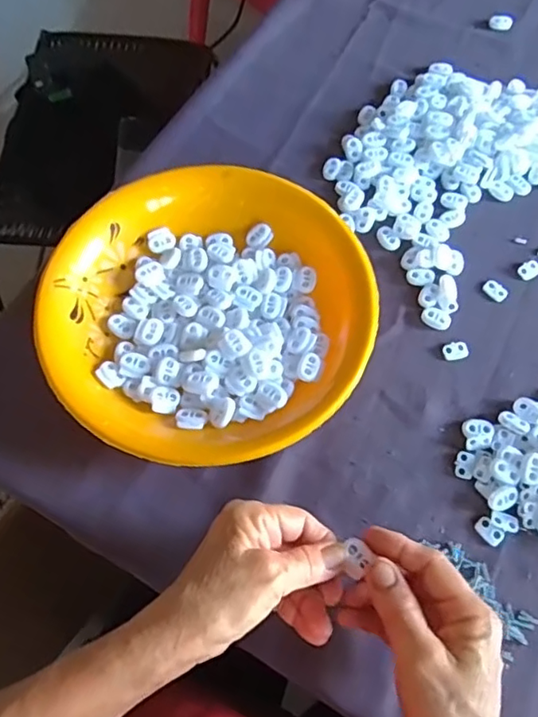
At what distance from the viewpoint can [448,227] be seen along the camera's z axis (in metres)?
0.492

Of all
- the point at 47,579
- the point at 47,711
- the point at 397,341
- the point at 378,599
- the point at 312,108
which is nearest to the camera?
the point at 47,711

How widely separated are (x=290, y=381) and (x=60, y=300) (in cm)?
18.1

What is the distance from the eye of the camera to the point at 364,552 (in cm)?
33.5

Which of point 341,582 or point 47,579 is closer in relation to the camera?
point 341,582

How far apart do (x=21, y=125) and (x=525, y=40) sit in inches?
23.90

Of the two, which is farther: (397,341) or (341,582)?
(397,341)

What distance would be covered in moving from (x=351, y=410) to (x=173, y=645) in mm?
207

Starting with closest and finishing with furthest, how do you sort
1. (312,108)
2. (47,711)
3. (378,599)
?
(47,711), (378,599), (312,108)

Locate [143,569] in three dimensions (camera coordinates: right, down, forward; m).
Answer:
(-0.084, 0.142, 0.387)

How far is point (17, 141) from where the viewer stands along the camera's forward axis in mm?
744

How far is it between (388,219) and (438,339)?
116mm

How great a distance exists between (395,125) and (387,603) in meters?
0.414

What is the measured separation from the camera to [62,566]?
633 mm

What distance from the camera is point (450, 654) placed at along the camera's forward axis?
0.284 meters

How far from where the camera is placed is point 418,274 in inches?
18.55

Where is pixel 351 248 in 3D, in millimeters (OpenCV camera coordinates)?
(63, -84, 437)

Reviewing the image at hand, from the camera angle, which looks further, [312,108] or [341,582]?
[312,108]

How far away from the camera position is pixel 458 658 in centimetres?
28.6

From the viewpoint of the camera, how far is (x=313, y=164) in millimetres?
528

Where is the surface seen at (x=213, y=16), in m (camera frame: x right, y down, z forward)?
(-0.113, -0.702, 1.179)

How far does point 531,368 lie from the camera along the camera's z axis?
0.444 meters

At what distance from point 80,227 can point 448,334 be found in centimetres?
30.0
